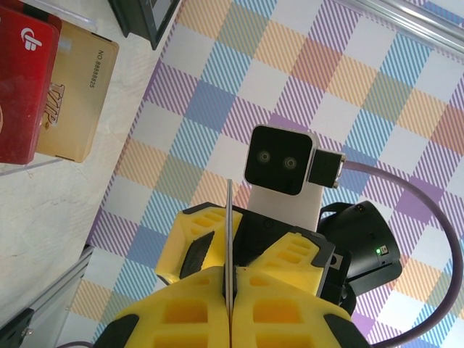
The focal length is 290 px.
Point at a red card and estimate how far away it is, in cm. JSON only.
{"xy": [27, 39], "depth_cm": 14.8}
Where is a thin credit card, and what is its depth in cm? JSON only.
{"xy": [85, 56], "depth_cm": 17.9}
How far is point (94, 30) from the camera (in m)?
0.30
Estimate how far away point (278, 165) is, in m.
0.19
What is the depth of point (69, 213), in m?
0.44
